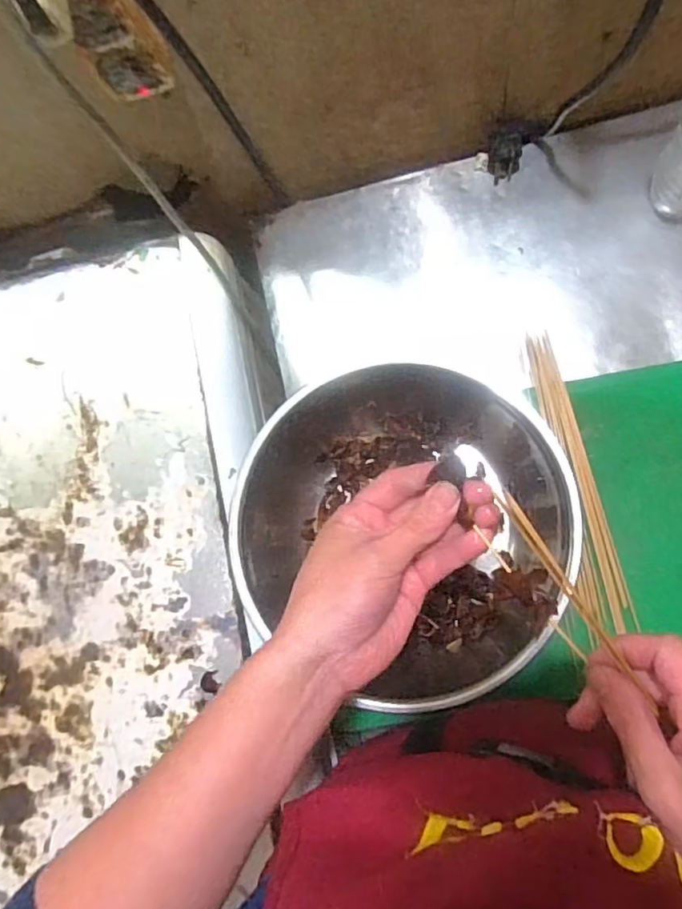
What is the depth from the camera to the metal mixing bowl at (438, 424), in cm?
58.9
